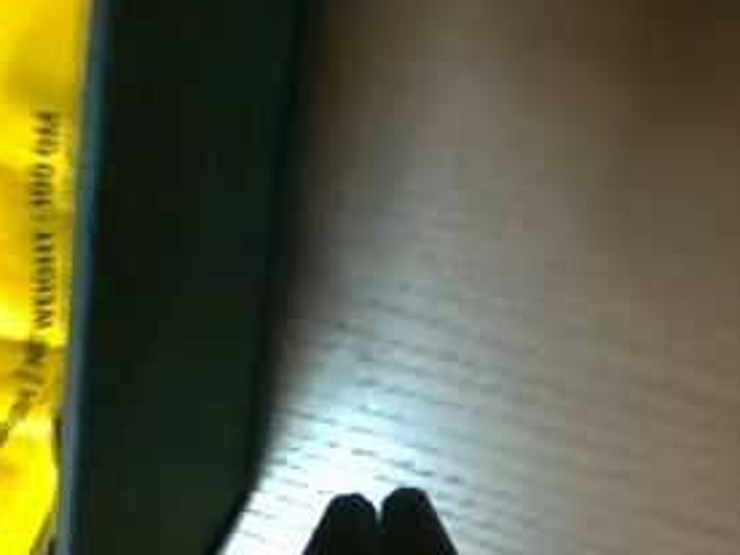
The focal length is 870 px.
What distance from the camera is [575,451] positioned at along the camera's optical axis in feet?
0.556

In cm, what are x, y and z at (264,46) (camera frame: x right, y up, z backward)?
(-1.7, 3.7, -13.8)

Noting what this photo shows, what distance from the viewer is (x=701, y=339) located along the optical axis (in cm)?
15.9

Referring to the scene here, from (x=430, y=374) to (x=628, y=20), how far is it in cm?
7.4

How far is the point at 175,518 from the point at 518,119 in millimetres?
89

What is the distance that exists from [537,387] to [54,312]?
9.1 cm

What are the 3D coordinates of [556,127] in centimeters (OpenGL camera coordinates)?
(3.3, 2.7, -15.4)

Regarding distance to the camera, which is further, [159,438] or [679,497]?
[679,497]

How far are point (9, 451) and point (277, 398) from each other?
6.5 cm

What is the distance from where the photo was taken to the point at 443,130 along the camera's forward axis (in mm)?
157

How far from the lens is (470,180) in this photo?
159 millimetres

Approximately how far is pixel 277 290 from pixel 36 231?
61 mm

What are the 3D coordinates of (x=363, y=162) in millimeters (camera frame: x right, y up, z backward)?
(-1, 22, -161)

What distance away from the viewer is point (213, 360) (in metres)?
0.143

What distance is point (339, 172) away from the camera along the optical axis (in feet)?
0.534

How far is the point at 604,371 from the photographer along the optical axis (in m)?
0.164

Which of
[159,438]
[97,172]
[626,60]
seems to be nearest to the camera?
[97,172]

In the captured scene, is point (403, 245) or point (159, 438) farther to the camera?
point (403, 245)

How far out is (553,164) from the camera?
15.6 centimetres

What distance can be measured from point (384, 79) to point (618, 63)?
4.1cm

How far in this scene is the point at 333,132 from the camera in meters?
0.161

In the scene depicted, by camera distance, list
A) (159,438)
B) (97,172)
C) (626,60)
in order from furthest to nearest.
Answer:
1. (626,60)
2. (159,438)
3. (97,172)

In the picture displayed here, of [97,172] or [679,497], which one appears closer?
[97,172]
